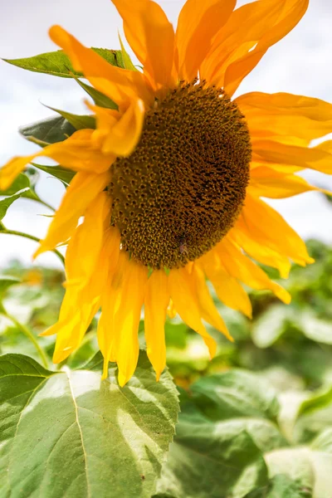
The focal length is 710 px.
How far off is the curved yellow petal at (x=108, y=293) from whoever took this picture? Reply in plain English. Roughly 57.4 cm.
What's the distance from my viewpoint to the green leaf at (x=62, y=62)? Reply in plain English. 53.5 cm from the camera.
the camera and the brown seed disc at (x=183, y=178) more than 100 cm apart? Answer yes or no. No.
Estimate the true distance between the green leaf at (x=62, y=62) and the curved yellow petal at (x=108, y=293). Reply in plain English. Approximately 18.3 cm.
